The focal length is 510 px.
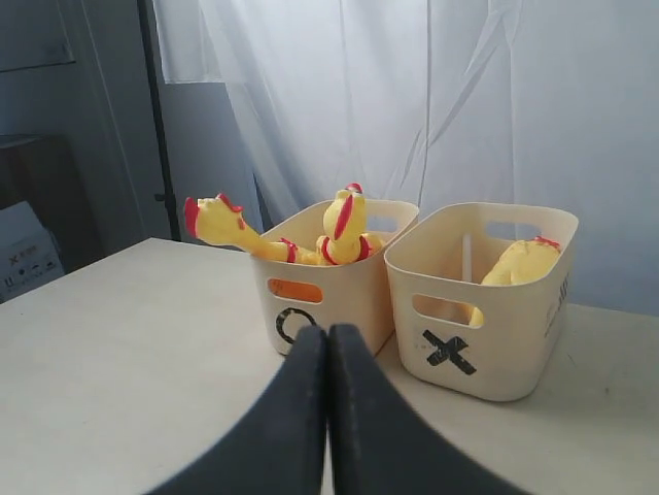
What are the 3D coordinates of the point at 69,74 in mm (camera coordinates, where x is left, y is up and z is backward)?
(906, 531, -1797)

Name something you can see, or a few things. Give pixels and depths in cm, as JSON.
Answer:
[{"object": "smaller chicken", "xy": [520, 263], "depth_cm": 62.7}]

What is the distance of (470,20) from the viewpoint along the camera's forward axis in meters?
0.770

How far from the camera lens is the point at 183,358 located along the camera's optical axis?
0.698 meters

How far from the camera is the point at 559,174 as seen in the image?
779 mm

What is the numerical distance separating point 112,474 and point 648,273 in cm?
75.1

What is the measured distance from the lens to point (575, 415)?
0.515m

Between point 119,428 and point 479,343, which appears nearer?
point 479,343

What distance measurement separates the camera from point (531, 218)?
2.228 feet

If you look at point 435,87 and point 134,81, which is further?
point 134,81

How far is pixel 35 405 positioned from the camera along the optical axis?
636 millimetres

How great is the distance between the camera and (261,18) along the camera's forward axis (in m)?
1.025

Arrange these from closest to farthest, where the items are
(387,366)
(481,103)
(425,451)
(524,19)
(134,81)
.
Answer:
1. (425,451)
2. (387,366)
3. (524,19)
4. (481,103)
5. (134,81)

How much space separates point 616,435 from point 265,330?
0.447 m

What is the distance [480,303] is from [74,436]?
46.6cm

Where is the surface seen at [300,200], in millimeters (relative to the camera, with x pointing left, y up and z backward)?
(66, 61, -1210)

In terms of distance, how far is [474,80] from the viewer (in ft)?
2.629

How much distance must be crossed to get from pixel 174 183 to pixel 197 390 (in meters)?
1.093
